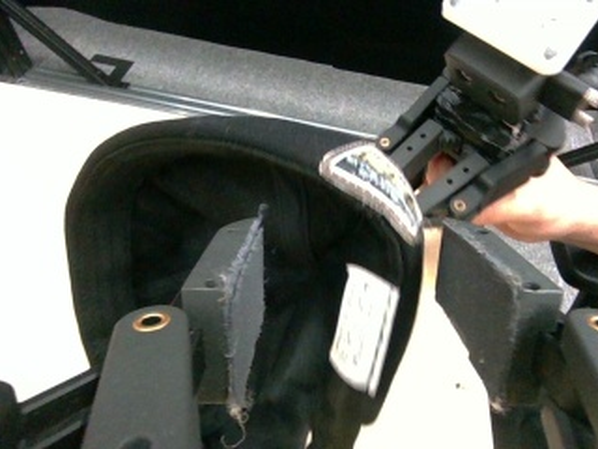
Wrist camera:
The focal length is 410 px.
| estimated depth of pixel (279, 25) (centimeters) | 105.2 |
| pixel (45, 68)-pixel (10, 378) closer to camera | pixel (10, 378) |
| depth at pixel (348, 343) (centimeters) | 12.5 |
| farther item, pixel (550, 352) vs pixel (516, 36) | pixel (516, 36) |
